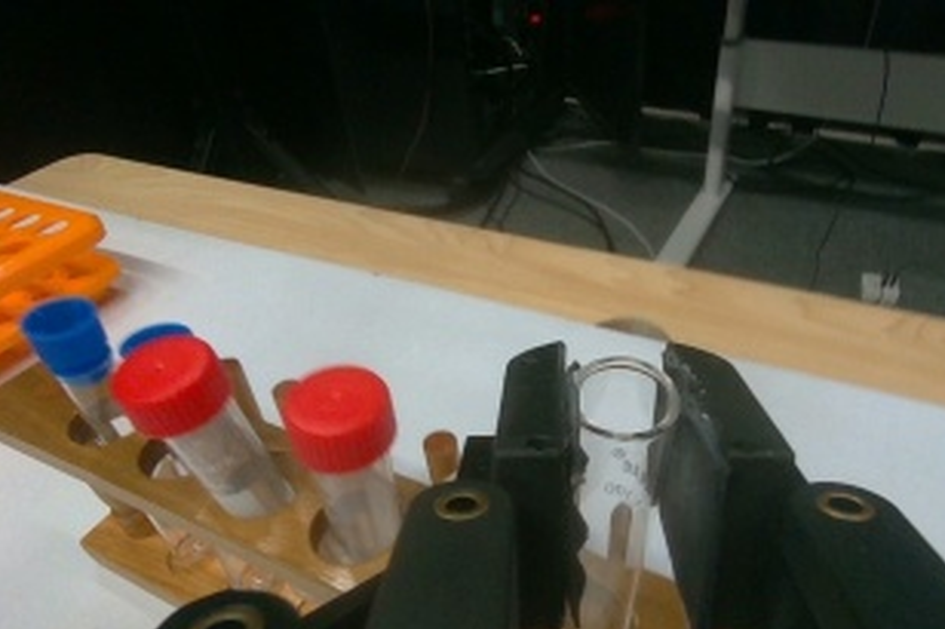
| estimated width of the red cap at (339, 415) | 2.0 cm |
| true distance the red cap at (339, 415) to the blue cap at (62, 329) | 9.0 cm |
